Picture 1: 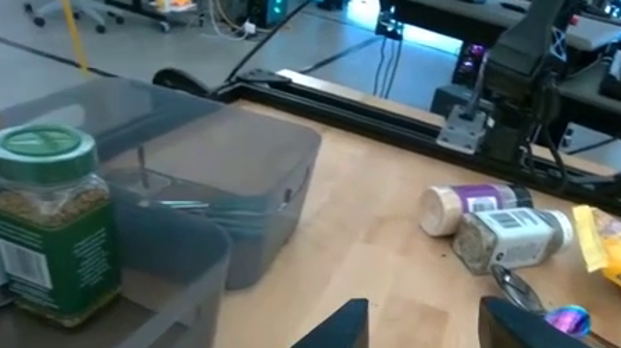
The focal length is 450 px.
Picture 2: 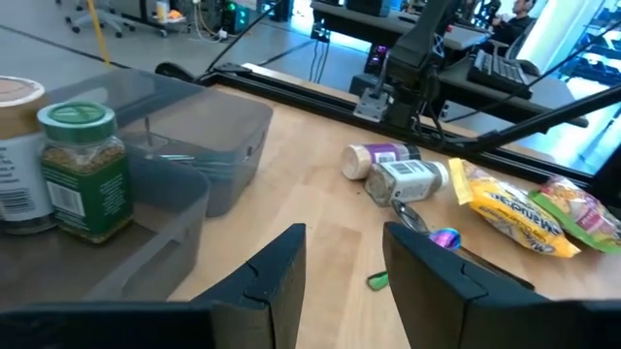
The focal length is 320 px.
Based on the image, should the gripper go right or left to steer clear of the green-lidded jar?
Right
